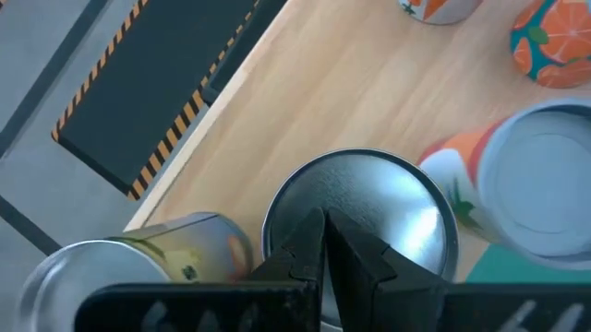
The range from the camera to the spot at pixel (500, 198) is 5in.
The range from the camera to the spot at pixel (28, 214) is 50in.
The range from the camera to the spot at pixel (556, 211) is 5in.
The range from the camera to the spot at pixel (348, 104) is 8in.
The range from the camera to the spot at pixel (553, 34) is 6in.
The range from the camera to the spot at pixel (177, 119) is 48in.
